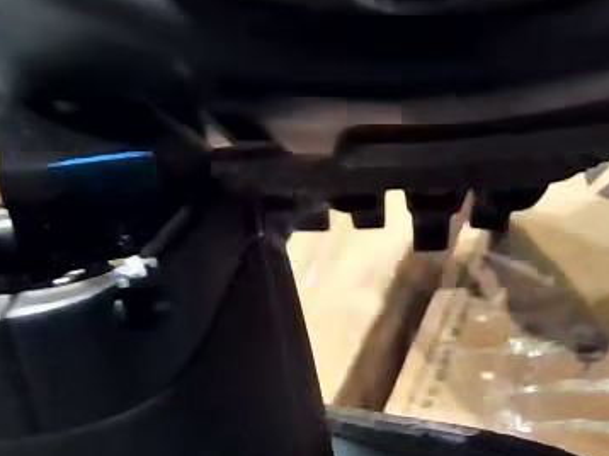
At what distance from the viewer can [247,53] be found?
5.3cm

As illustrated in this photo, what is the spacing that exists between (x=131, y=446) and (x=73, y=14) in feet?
0.136

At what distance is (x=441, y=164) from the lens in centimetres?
6.2

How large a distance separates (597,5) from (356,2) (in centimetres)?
2.4

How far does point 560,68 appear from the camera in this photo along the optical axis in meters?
0.053

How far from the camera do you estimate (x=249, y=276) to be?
0.202 ft

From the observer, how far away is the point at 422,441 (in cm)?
11.4

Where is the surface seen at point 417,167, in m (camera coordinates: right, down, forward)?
(0.014, -0.007, 0.062)

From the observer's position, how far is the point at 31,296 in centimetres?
4.8

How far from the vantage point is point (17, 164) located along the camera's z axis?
5.5cm

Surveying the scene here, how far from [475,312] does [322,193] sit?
96 mm

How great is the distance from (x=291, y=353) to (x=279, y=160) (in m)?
0.026

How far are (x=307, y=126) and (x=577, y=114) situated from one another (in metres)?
0.031

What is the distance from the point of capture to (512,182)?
6.6 cm

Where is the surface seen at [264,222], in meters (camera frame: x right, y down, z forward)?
(-0.005, -0.001, 0.067)

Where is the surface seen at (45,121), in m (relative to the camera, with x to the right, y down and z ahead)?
(-0.027, -0.011, 0.059)

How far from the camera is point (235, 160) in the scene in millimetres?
61

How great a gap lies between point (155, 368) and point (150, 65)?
30 mm
